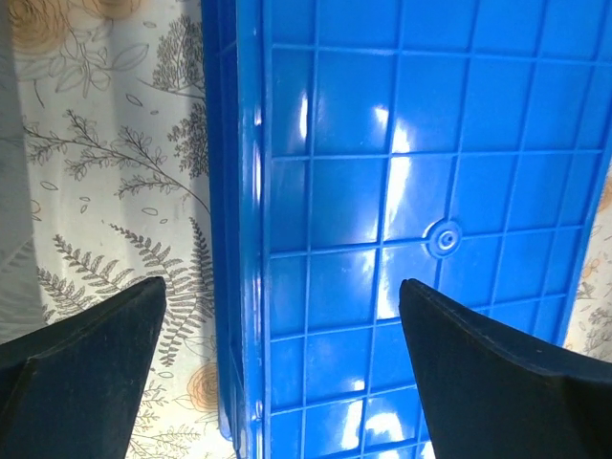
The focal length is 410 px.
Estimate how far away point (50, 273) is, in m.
0.224
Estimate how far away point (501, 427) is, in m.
0.081
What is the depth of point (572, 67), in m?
0.181
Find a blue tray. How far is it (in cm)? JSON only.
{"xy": [414, 117], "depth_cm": 16.6}
